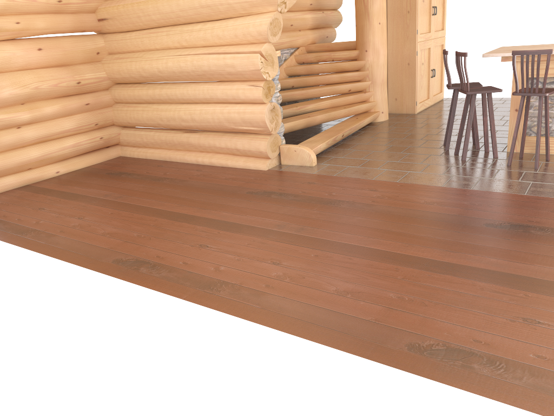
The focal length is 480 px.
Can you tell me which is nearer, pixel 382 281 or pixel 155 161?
pixel 382 281

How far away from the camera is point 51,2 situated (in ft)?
22.3

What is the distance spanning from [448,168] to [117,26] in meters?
5.34

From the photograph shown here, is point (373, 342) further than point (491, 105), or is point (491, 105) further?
point (491, 105)

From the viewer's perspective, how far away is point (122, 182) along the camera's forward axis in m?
6.61

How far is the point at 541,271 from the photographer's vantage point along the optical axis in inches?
134

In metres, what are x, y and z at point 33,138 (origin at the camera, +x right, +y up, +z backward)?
(-3.51, 1.00, -6.93)

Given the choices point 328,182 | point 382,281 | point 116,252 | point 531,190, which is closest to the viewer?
point 382,281

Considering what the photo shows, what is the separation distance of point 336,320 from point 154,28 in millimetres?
5729

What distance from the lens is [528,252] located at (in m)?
3.69

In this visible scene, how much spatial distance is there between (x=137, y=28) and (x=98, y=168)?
2.22 meters

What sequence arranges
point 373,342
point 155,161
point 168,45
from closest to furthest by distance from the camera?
point 373,342, point 168,45, point 155,161

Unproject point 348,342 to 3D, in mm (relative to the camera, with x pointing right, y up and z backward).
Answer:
(425, -794, -2845)

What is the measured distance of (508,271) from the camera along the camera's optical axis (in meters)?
3.45

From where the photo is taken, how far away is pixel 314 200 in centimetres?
521

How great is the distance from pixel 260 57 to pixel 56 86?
319 cm

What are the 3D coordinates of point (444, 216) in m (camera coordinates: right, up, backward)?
(1.56, -0.08, -4.47)

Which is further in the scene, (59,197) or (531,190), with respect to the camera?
(59,197)

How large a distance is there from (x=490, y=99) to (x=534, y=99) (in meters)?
0.61

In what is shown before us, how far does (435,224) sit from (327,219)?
101 cm

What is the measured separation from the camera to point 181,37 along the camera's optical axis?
265 inches

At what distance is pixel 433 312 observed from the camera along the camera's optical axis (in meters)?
3.05

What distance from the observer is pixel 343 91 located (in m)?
8.62
